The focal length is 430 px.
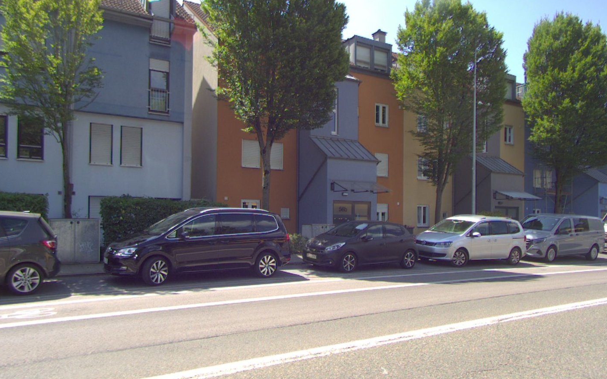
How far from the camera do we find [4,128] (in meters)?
14.1

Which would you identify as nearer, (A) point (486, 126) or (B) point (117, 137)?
(B) point (117, 137)

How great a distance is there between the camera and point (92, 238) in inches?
473

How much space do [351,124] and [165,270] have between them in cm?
1452

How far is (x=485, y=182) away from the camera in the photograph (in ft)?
83.2

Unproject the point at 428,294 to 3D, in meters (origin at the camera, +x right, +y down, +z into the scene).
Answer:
(2.27, 1.86, 7.93)

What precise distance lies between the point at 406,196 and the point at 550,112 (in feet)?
39.0

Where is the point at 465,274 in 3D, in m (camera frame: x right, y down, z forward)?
(4.22, 2.16, 11.51)

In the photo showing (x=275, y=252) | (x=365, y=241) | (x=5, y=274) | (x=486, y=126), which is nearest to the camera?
(x=5, y=274)

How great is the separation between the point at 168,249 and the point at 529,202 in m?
29.1

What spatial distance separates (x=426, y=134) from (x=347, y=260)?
475 inches

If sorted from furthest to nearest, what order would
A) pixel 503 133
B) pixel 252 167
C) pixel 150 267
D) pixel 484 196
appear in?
pixel 503 133
pixel 484 196
pixel 252 167
pixel 150 267

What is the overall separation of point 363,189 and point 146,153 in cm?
992

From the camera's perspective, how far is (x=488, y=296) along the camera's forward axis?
307 inches

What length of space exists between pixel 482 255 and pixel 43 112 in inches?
600

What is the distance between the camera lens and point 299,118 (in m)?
18.3

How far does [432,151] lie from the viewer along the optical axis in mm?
23030

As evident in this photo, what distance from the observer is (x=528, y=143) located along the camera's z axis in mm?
29268

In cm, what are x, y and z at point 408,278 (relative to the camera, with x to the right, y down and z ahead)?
(248, 206, 1031)

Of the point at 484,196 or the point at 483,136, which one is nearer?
the point at 483,136

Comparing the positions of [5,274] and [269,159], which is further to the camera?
[269,159]

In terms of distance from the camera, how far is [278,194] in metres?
20.8

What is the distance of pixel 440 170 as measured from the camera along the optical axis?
2266 cm
